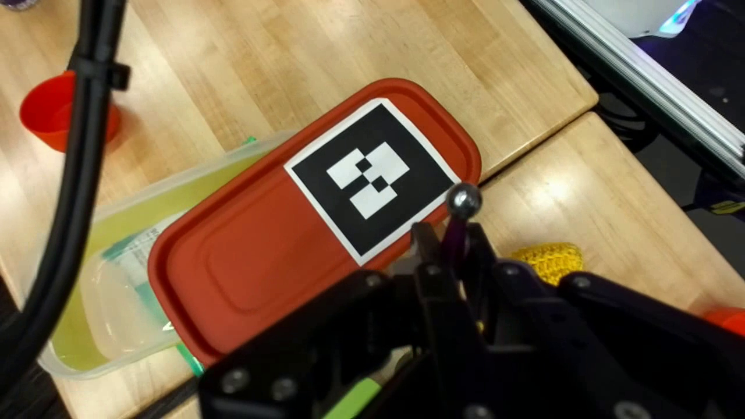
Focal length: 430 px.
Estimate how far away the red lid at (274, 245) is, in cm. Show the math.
True size ≈ 23.5 cm
Opposite edges: (169, 318), (455, 120)
Size in pixels = √((455 − 169)² + (318 − 120)²) = 348 px
Depth = focal length × true size ÷ size in pixels = 430 × 23.5 ÷ 348 = 29.0 cm
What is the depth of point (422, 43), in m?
0.47
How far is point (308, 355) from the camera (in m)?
0.09
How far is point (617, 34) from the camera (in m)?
0.54
